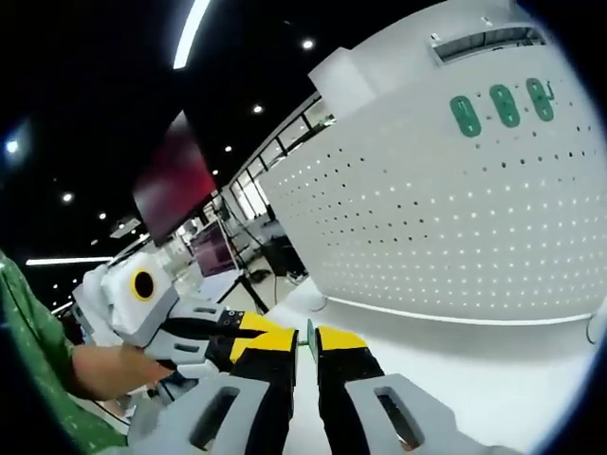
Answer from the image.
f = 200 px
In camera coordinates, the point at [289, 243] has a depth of 2.67 m.
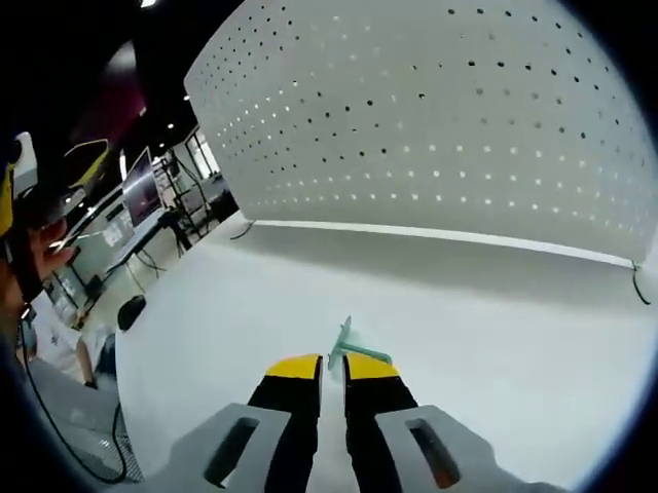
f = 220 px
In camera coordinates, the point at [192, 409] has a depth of 0.13 m.
